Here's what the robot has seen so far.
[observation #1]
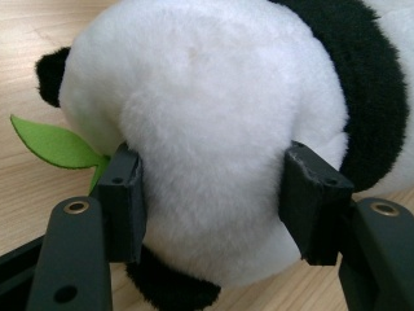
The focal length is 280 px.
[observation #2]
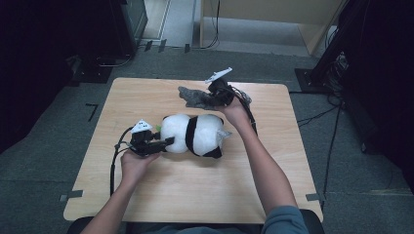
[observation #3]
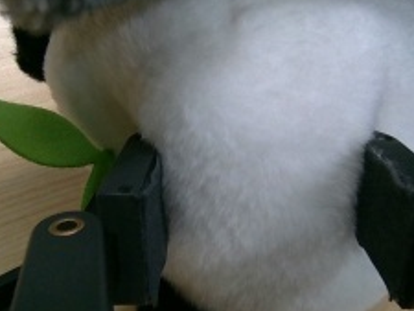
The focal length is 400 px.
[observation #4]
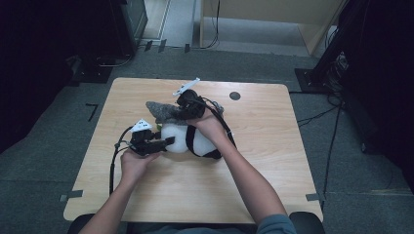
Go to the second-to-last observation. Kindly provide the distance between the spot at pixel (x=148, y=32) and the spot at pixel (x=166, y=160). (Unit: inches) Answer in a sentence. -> From the spot at pixel (x=148, y=32) to the spot at pixel (x=166, y=160) it is 1.0 inches.
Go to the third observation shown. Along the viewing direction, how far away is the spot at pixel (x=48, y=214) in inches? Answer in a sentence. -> The spot at pixel (x=48, y=214) has a depth from the camera of 6.2 inches.
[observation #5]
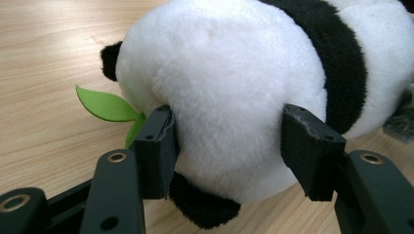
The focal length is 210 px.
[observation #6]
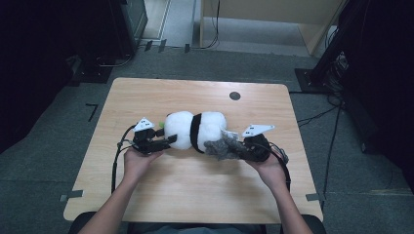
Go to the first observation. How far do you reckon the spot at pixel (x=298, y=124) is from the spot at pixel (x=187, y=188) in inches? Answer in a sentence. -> The distance from the spot at pixel (x=298, y=124) to the spot at pixel (x=187, y=188) is 1.8 inches.
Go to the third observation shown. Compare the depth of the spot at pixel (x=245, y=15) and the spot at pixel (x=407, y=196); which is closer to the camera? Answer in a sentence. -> Weighing the spot at pixel (x=245, y=15) against the spot at pixel (x=407, y=196) for camera distance, the nearer is the spot at pixel (x=407, y=196).
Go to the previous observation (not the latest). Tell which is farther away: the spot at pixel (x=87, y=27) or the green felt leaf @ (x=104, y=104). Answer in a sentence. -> Of the pair the spot at pixel (x=87, y=27) and the green felt leaf @ (x=104, y=104), the one farther out is the spot at pixel (x=87, y=27).
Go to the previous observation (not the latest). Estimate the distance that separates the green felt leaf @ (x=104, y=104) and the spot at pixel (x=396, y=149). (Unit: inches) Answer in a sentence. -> The spot at pixel (x=396, y=149) lies at a distance from the green felt leaf @ (x=104, y=104) of about 12.7 inches.
